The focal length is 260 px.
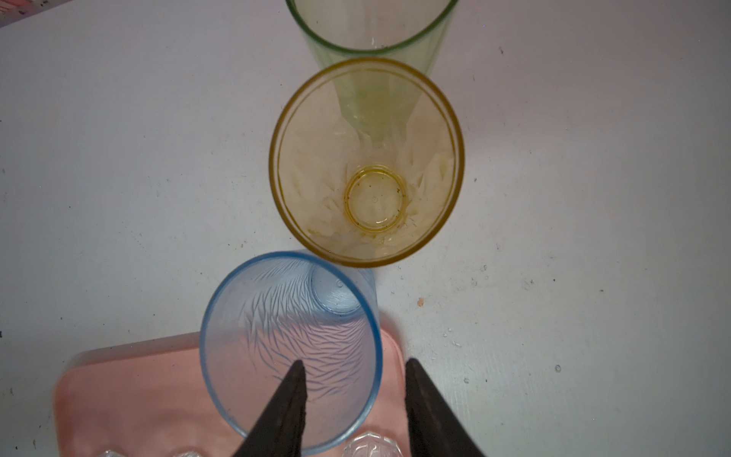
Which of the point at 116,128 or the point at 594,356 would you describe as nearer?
the point at 594,356

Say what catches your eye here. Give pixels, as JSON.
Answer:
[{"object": "tall blue-grey glass", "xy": [277, 317]}]

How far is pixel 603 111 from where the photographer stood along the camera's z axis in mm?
225

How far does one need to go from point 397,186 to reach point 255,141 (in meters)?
0.15

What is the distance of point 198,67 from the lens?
28.0 centimetres

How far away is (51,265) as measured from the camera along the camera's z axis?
30.0 centimetres

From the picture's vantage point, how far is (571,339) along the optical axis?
0.23m

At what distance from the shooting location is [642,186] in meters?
0.22

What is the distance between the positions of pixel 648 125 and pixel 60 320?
62.7 cm

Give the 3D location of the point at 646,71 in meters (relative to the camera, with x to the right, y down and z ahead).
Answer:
(0.254, -0.126, 0.221)

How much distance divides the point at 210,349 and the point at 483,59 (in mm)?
301

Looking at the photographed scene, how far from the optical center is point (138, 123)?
0.29m

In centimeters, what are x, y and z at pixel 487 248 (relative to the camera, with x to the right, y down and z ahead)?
(12.4, 1.8, 23.6)

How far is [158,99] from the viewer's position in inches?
11.24

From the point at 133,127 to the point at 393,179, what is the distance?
0.30 metres

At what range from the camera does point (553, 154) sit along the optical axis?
0.23 m

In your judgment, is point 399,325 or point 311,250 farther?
point 399,325
